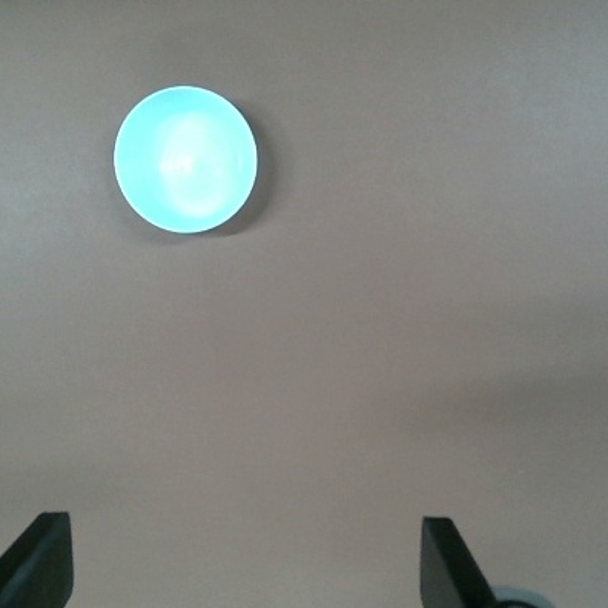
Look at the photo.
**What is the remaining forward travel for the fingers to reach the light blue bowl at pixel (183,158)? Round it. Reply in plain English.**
Roughly 15 in ahead of the tips.

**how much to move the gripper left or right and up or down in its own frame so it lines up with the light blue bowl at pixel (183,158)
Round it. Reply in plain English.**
It's 3 in left and 6 in up.

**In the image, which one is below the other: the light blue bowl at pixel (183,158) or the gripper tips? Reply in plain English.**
The gripper tips appear below the light blue bowl at pixel (183,158) in the image.

